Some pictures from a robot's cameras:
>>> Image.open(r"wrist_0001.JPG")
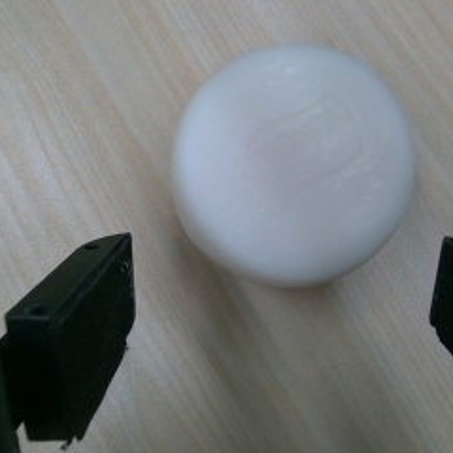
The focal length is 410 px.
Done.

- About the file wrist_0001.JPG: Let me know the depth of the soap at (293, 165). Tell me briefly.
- Close to 10.3 cm.
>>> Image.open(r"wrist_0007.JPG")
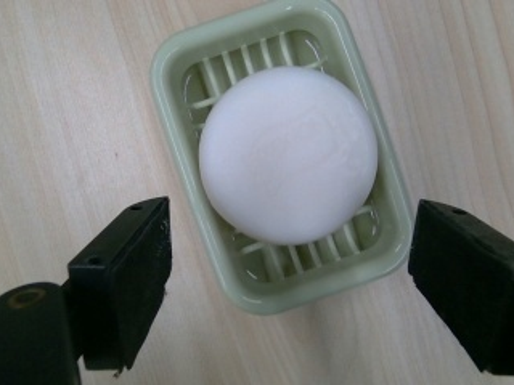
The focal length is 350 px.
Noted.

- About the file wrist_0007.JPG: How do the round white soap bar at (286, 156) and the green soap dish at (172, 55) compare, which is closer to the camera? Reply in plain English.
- The round white soap bar, by the look of it.
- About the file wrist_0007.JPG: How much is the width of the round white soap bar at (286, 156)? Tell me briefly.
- About 6.2 cm, judging by the image.
